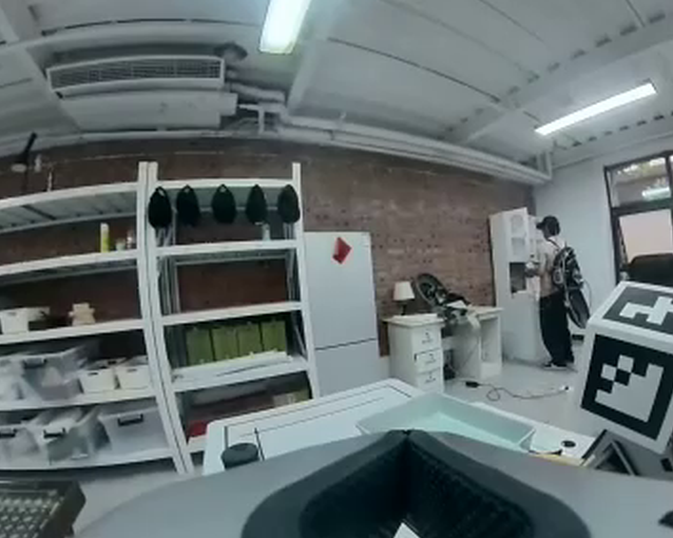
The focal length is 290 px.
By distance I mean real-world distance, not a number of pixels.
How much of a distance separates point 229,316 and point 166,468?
1.235 m

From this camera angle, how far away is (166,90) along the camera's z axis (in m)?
1.883

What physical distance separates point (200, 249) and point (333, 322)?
105.5 cm

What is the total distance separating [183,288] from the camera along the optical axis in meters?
2.410

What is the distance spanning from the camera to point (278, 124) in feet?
8.087

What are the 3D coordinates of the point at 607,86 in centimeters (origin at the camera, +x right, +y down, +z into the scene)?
(253.9, -195.0, 181.6)

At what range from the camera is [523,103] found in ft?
7.233

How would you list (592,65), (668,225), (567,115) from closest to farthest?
(592,65)
(567,115)
(668,225)

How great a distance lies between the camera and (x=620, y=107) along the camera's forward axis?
2.046 metres

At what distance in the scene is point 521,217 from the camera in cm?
301.4

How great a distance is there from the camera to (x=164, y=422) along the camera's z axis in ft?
5.425

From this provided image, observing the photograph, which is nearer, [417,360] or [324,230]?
[417,360]

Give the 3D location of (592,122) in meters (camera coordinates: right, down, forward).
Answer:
(3.050, -1.966, 2.508)

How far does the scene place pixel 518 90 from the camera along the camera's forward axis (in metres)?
2.230

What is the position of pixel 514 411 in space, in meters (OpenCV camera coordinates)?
(1.384, 1.149, 1.824)

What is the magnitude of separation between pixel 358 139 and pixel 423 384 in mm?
2402

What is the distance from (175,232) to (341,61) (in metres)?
1.953

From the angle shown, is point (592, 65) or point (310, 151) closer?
point (592, 65)

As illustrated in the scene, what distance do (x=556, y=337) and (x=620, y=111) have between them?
2.864 metres

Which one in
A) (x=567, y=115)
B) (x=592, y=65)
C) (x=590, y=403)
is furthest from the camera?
(x=567, y=115)

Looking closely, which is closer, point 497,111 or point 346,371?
point 346,371

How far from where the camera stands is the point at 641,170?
248.3 centimetres

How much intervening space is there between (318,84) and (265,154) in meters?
0.805
